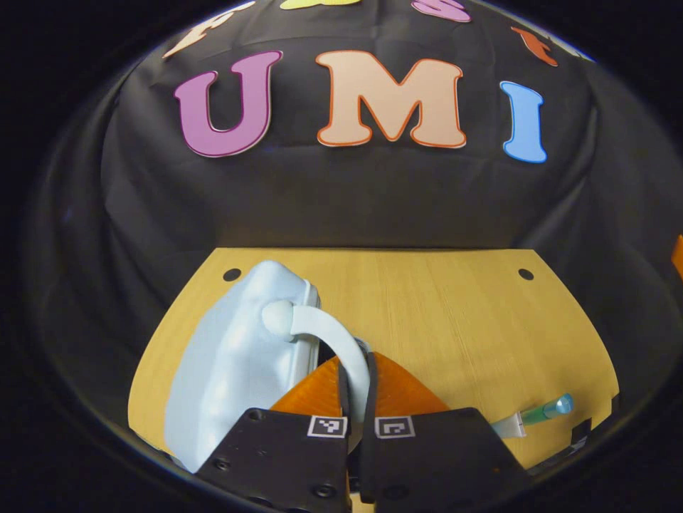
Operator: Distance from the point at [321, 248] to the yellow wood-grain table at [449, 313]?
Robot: 410 mm
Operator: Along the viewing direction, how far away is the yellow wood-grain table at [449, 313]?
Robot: 439 mm
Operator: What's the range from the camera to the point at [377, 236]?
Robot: 625 mm
